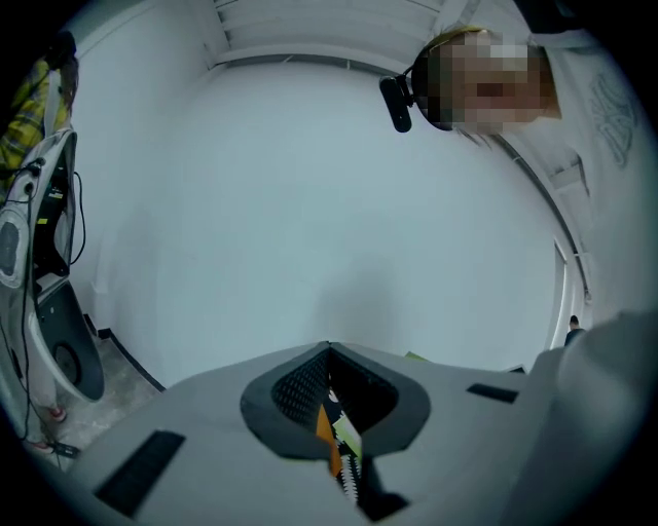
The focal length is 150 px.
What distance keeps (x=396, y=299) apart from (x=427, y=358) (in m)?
0.330

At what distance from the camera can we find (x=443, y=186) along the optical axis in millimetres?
657

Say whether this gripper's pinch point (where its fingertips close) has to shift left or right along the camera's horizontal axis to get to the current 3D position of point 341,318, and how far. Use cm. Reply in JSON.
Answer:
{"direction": "right", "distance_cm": 4.5}

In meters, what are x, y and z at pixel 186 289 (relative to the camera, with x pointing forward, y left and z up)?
(0.544, 0.626, -0.108)

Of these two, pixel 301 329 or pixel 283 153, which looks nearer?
pixel 301 329

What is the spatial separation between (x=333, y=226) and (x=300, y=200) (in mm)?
175

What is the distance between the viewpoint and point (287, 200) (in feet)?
1.977

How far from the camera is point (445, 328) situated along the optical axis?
0.584 metres

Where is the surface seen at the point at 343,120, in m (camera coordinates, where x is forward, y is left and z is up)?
(0.666, -0.088, 0.793)

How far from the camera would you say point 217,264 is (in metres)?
0.563

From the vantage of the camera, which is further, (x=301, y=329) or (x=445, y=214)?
(x=445, y=214)

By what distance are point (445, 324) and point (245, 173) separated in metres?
1.156

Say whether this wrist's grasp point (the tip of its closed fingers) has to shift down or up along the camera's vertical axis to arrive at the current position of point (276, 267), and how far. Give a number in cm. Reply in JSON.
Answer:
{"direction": "up", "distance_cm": 4.3}

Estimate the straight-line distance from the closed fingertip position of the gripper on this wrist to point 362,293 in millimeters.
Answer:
490

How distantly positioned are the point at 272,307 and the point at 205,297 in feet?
1.015

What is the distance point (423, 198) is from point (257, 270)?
80.3cm

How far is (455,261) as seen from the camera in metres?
0.618

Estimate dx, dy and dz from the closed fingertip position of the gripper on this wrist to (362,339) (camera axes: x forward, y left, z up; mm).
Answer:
(453, -127, -238)

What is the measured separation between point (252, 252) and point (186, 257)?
0.340m

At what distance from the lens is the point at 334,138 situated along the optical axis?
0.648 m

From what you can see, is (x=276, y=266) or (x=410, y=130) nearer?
(x=276, y=266)

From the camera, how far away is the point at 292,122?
2.130ft

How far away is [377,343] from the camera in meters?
0.563

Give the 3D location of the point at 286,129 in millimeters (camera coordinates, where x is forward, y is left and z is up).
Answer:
(642, 216, 704)

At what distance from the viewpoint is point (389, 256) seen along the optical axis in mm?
601
